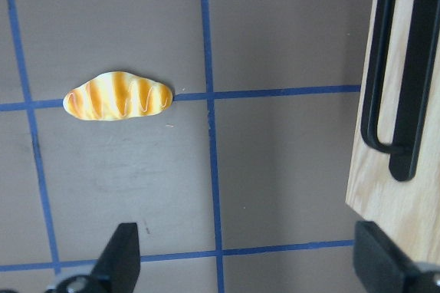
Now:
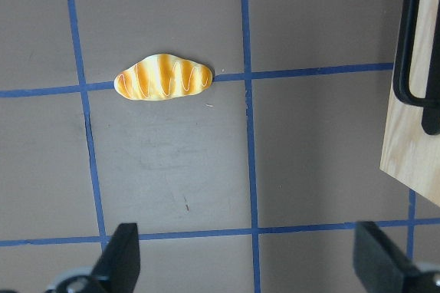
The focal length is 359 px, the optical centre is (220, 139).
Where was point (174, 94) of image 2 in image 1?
[131, 115]
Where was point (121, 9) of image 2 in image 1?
[71, 21]
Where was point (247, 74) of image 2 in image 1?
[209, 94]
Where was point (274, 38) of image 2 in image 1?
[238, 56]
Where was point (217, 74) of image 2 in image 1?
[177, 93]
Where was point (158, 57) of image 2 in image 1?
[112, 75]
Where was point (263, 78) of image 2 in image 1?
[226, 98]
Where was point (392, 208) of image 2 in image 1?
[354, 227]
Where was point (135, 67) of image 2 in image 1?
[87, 86]
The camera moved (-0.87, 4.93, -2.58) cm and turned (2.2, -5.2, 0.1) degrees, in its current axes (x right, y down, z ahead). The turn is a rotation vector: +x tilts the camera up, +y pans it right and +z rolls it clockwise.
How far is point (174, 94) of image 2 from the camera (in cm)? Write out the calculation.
In image 1: (131, 115)
Lens distortion: small
Without the rotation = (131, 115) rotated by (-2.2, 5.2, -0.1) degrees = (165, 129)
Shift in y = 129 - 94 = 35 px
Pixels from centre = 129 - 139 = -10 px
Depth = (focal length × move down - pixels from centre × move ahead) / shift = (359 × 4.93 - (-10) × (-2.58)) / 35 = (1769.87 - 25.8) / 35 = 1744.07 / 35 = 49.8 cm
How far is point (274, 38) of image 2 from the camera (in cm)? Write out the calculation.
In image 1: (238, 56)
Lens distortion: small
Without the rotation = (238, 56) rotated by (-2.2, 5.2, -0.1) degrees = (270, 70)
Shift in y = 70 - 38 = 32 px
Pixels from centre = 70 - 139 = -69 px
Depth = (focal length × move down - pixels from centre × move ahead) / shift = (359 × 4.93 - (-69) × (-2.58)) / 32 = (1769.87 - 178.02) / 32 = 1591.85 / 32 = 49.7 cm
